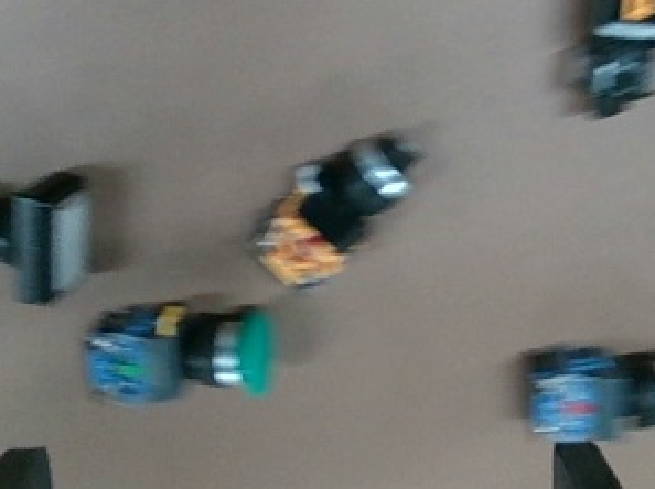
the depth at the point at [530, 82] (centimetres)?
The point at [530, 82] sits about 36 cm away.
Give me the range from the camera to the point at [309, 327]. Measure in centimetres.
About 41 cm.
What's the z-distance of the point at [534, 210] from the camera (centimetres)?
It's roughly 38 cm from the lens.
Find out if the point at [184, 135] is farther than 20 cm from the camera
Yes
